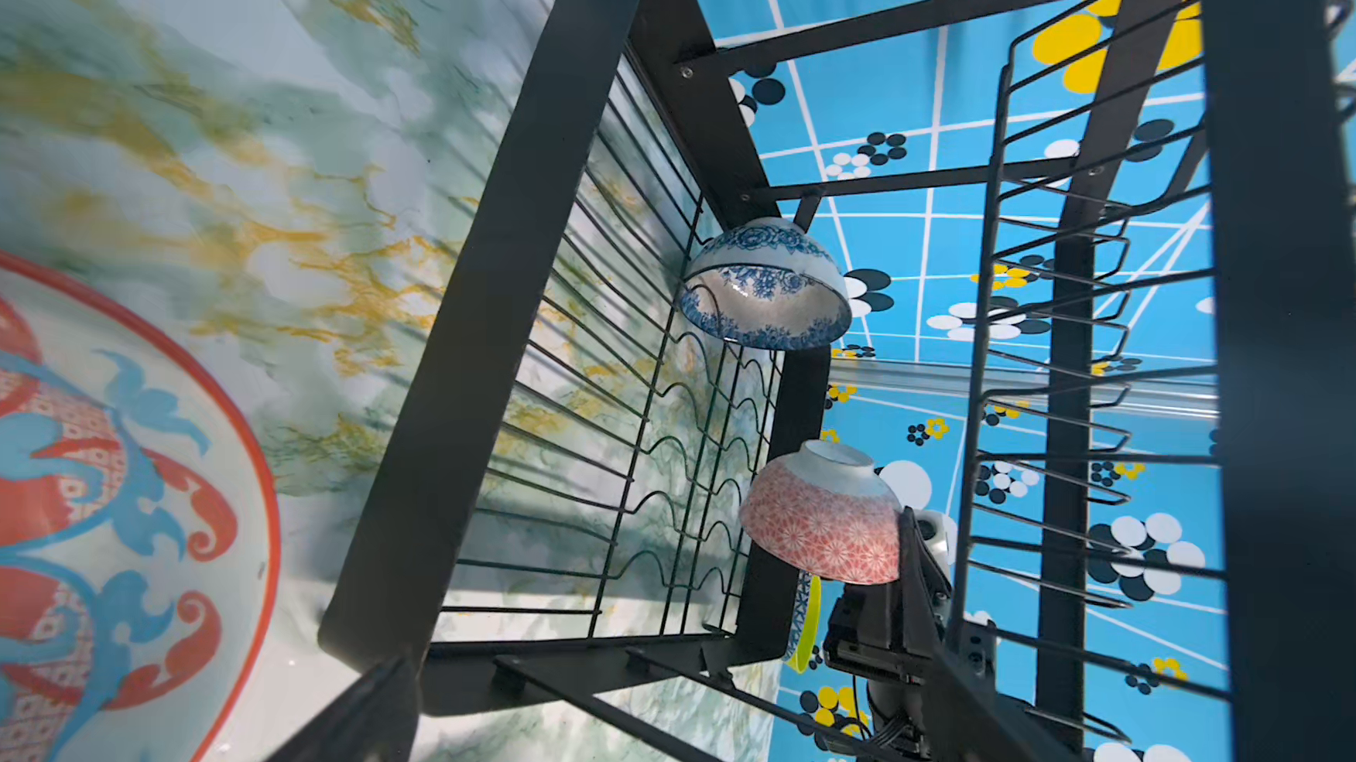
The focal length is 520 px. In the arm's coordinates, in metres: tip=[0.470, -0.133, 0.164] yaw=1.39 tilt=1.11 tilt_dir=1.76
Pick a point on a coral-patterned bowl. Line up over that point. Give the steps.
Coral-patterned bowl: at (86, 521)
Going straight down, the gripper lands at: (246, 526)
Error right in the image ≈ -0.038 m
Error up in the image ≈ 0.017 m
Image right, in the arm's axes = (cos(yaw), sin(yaw)) = (cos(1.39), sin(1.39)) = (0.180, 0.984)
Image up, in the arm's axes = (-sin(yaw), cos(yaw)) = (-0.984, 0.180)
Move = error right * image right + error up * image up = -0.038 * (0.180, 0.984) + 0.017 * (-0.984, 0.180) = (-0.024, -0.034) m
Target = tip + move = (0.470, -0.133) + (-0.024, -0.034) = (0.446, -0.167) m
Distance to move = sqrt((-0.024)^2 + (-0.034)^2) = 0.042 m
Lined up before the move (within 0.02 m)? 0.042 >= 0.02, so no
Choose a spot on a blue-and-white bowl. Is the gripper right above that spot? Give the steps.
Blue-and-white bowl: at (761, 292)
Going straight down, the gripper lands at: (246, 526)
Error right in the image ≈ 0.298 m
Error up in the image ≈ 0.075 m
Image right, in the arm's axes = (cos(yaw), sin(yaw)) = (cos(1.39), sin(1.39)) = (0.180, 0.984)
Image up, in the arm's axes = (-sin(yaw), cos(yaw)) = (-0.984, 0.180)
Move = error right * image right + error up * image up = 0.298 * (0.180, 0.984) + 0.075 * (-0.984, 0.180) = (-0.020, 0.307) m
Target = tip + move = (0.470, -0.133) + (-0.020, 0.307) = (0.450, 0.174) m
Distance to move = sqrt((-0.020)^2 + 0.307^2) = 0.308 m
Lined up (within 0.02 m)? 0.308 >= 0.02, so no
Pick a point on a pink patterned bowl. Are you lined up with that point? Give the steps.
Pink patterned bowl: at (818, 511)
Going straight down, the gripper lands at: (246, 526)
Error right in the image ≈ 0.252 m
Error up in the image ≈ -0.058 m (as if seen from straight overhead; perspective puts the point's pixel above the landing spot)
Image right, in the arm's axes = (cos(yaw), sin(yaw)) = (cos(1.39), sin(1.39)) = (0.180, 0.984)
Image up, in the arm's axes = (-sin(yaw), cos(yaw)) = (-0.984, 0.180)
Move = error right * image right + error up * image up = 0.252 * (0.180, 0.984) + (-0.058) * (-0.984, 0.180) = (0.102, 0.238) m
Target = tip + move = (0.470, -0.133) + (0.102, 0.238) = (0.572, 0.105) m
Distance to move = sqrt(0.102^2 + 0.238^2) = 0.259 m
Lined up (within 0.02 m)? 0.259 >= 0.02, so no
